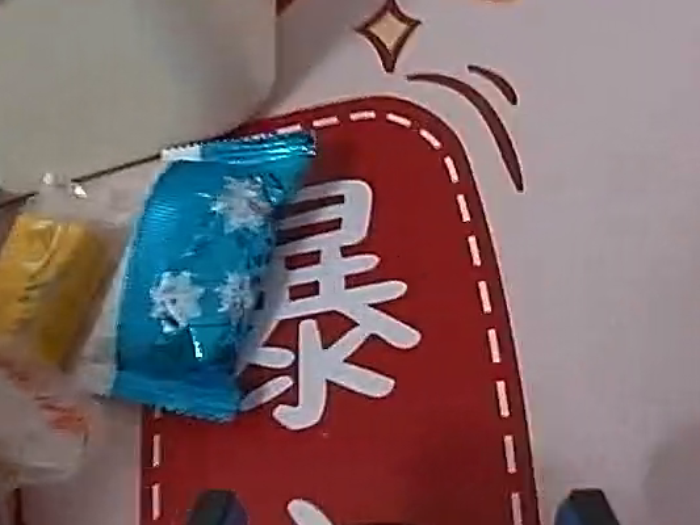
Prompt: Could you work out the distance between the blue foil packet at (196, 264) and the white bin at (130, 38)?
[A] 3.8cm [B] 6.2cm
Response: B

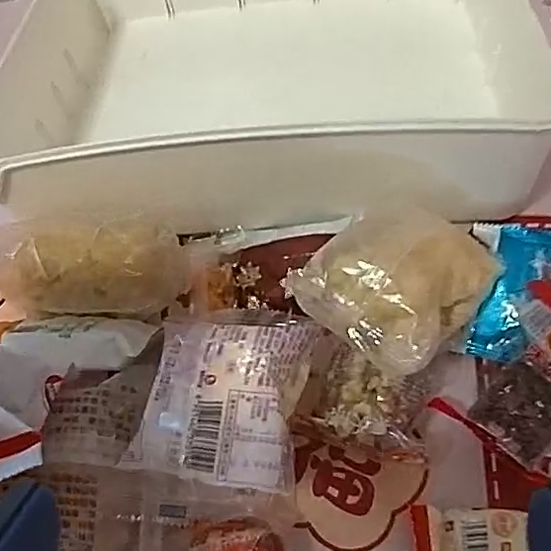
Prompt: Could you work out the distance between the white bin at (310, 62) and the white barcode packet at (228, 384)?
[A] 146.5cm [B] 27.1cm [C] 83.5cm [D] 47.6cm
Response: B

